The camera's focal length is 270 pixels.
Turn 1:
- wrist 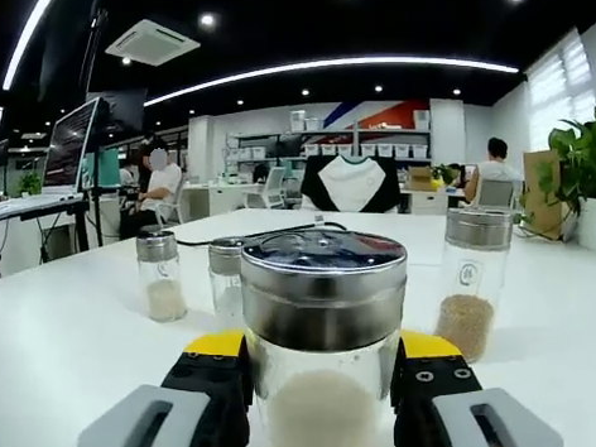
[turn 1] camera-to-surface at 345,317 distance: 0.2 ft
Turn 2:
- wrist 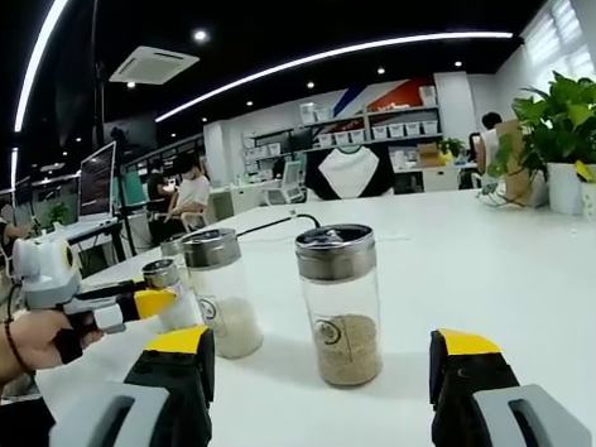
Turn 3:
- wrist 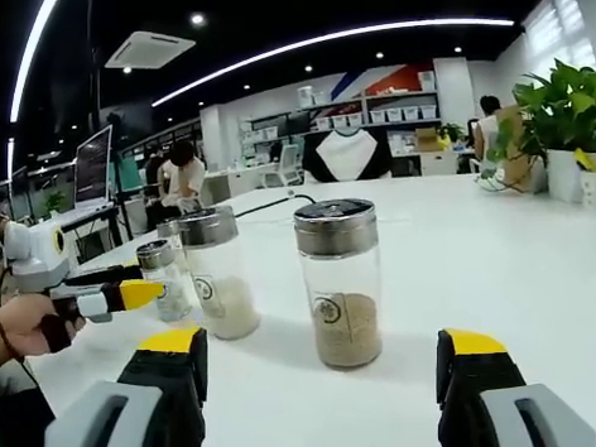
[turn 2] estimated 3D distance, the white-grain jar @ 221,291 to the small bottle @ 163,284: 0.3 ft
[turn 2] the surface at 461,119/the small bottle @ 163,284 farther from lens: the surface at 461,119
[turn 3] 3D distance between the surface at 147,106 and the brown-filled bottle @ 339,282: 7.7 ft
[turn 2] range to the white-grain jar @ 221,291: 0.7 ft
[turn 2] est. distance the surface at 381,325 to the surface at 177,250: 1.1 ft
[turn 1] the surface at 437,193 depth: 7.9 ft
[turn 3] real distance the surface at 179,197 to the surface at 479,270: 7.9 ft
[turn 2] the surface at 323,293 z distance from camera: 0.5 ft
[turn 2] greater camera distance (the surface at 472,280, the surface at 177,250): the surface at 177,250
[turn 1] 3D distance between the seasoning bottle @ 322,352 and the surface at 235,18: 11.5 ft
